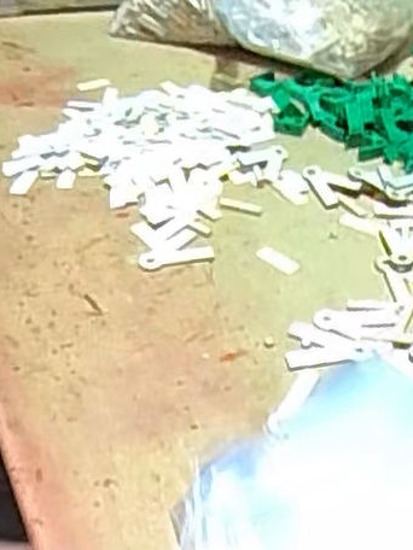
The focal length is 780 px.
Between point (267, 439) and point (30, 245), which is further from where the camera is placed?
point (30, 245)

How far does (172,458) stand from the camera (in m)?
0.375

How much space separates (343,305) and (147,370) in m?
0.118

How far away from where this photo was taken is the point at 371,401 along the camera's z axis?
1.287 ft

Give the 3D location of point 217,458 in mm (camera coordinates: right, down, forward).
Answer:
(5, 85, 370)

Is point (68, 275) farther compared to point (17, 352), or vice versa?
point (68, 275)

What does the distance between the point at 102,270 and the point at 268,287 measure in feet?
0.333

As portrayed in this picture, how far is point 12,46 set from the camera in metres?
0.727

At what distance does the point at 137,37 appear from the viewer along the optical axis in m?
0.728

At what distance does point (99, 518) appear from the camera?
1.154 feet

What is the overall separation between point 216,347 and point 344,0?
16.97 inches

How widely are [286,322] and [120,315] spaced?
95 mm

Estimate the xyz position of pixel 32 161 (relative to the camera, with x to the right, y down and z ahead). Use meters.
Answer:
(-0.126, -0.083, 0.568)

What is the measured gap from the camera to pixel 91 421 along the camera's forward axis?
0.392 metres

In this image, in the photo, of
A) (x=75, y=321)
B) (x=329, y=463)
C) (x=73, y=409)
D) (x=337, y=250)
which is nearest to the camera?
(x=329, y=463)

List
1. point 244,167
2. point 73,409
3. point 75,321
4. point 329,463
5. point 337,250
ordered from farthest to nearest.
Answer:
point 244,167 > point 337,250 > point 75,321 > point 73,409 > point 329,463

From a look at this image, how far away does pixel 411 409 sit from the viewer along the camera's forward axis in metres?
0.387

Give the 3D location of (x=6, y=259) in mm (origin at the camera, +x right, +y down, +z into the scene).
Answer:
(-123, -10, 489)

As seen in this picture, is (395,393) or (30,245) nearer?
(395,393)

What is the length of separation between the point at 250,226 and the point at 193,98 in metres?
0.176

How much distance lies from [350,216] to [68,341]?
0.676ft

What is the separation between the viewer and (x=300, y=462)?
36.4cm

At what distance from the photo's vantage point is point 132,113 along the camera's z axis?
1.975 feet
